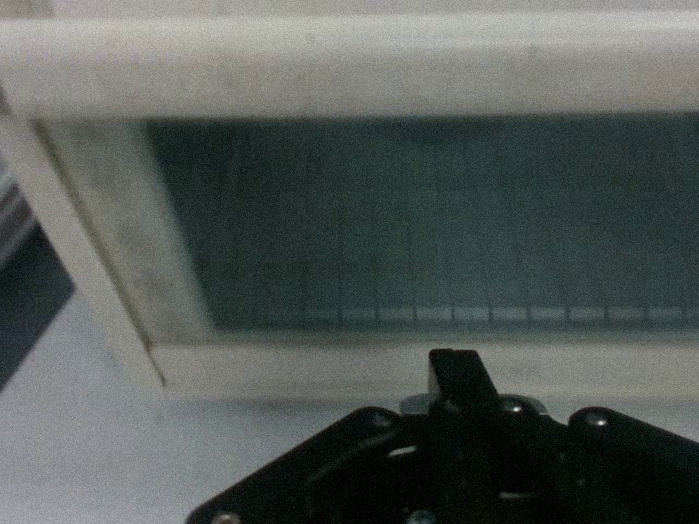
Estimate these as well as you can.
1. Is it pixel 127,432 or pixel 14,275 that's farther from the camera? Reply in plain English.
Between pixel 127,432 and pixel 14,275, the object deeper in the scene is pixel 14,275.
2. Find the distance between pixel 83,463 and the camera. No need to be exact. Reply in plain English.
The estimated depth of pixel 83,463 from the camera is 15 in.
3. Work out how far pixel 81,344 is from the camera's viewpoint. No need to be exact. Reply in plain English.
From the lens, pixel 81,344 is about 17 in away.
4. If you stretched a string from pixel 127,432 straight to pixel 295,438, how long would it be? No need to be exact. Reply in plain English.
The Euclidean distance from pixel 127,432 to pixel 295,438 measures 4 in.
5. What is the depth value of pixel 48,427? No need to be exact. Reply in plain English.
Pixel 48,427 has a depth from the camera of 16 in.
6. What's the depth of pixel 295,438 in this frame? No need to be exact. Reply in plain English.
The z-distance from the camera to pixel 295,438 is 15 in.
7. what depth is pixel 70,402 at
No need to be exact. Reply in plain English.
Pixel 70,402 appears at a camera distance of 16 in.
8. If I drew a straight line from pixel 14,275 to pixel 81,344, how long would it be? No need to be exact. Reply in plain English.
The Euclidean distance from pixel 14,275 to pixel 81,344 measures 3 in.
